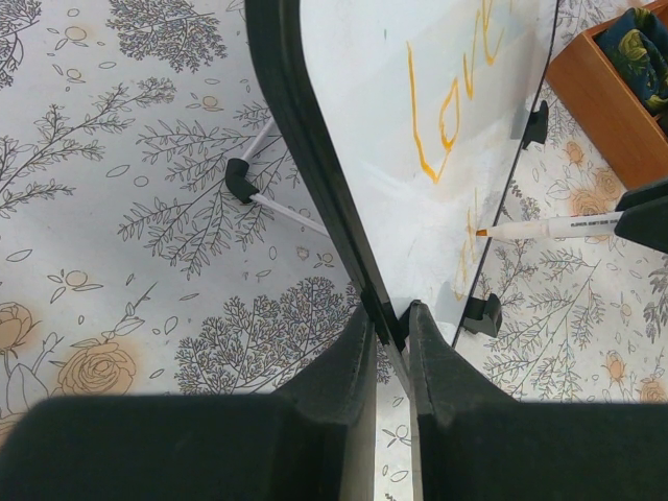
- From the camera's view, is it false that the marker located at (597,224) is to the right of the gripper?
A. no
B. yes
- A
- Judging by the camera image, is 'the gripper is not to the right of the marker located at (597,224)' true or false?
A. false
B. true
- B
